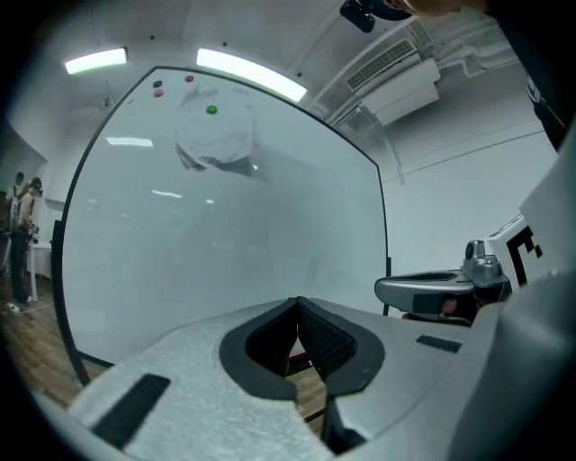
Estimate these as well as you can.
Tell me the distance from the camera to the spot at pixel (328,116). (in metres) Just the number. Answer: 1.69
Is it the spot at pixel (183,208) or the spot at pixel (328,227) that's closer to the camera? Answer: spot at pixel (183,208)
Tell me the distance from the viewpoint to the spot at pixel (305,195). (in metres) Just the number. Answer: 0.41
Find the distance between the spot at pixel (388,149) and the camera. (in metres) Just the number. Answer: 1.50
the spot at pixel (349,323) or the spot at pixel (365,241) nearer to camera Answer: spot at pixel (349,323)
